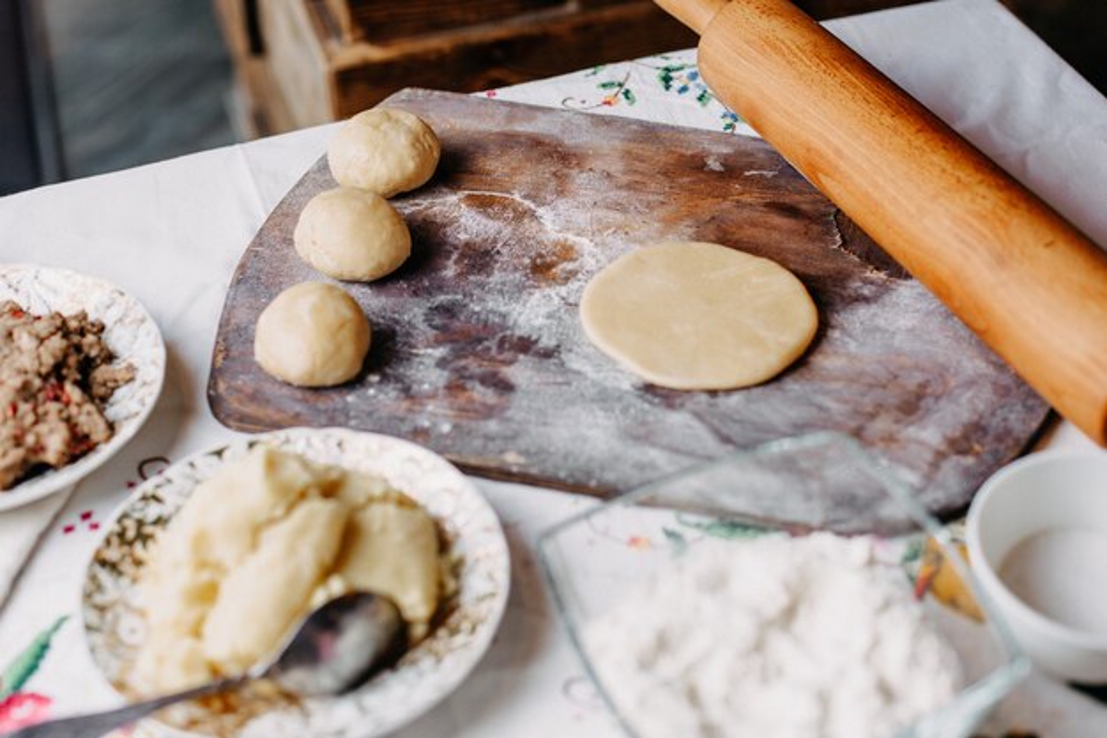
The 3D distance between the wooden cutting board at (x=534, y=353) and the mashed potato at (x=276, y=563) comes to 0.20 meters.
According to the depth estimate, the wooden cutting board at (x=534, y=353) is 0.83 meters from the camera.
